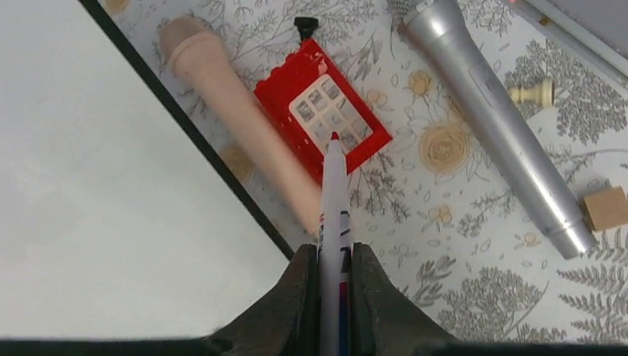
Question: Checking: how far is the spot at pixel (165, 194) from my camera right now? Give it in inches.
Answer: Roughly 11.7 inches

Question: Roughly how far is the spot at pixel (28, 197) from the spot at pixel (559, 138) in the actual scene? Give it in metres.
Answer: Roughly 0.361 metres

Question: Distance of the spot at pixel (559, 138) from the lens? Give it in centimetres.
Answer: Roughly 34.3 centimetres

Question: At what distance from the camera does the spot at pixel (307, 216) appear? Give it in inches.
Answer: Roughly 14.6 inches

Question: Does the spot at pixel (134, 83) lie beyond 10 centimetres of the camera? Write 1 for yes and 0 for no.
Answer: 1

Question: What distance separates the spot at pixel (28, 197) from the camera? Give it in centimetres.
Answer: Roughly 30.1 centimetres

